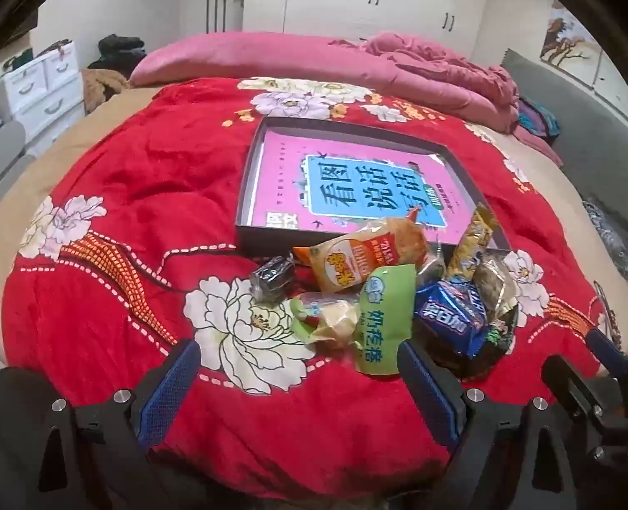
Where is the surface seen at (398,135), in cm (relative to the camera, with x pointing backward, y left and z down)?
(-36.5, -13.5, -19.1)

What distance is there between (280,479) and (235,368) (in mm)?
89

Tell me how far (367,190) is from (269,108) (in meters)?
0.251

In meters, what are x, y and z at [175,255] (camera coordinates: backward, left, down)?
(-0.186, 0.111, 0.000)

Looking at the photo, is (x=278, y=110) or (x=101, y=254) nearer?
(x=101, y=254)

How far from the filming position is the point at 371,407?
0.507 ft

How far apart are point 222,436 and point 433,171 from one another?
0.416 meters

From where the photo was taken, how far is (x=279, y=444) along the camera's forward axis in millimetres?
132

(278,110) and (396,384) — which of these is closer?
(396,384)

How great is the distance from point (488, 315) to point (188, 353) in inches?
9.84

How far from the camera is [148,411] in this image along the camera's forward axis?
5.5 cm

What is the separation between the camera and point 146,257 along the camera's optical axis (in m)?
0.194

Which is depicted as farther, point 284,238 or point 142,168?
point 142,168

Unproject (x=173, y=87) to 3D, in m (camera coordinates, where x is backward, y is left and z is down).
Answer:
(-0.416, 0.301, -0.375)

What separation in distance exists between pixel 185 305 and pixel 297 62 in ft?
2.183

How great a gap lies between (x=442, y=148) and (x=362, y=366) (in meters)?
0.377

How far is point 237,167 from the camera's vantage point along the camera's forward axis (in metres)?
0.285

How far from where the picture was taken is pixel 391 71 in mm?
596

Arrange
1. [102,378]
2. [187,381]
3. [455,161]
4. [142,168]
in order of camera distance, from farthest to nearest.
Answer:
1. [455,161]
2. [142,168]
3. [102,378]
4. [187,381]

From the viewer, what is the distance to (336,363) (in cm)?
17.4

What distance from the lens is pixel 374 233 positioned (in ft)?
0.613

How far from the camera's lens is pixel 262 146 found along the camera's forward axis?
0.317 meters

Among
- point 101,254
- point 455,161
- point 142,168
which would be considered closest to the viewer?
point 101,254
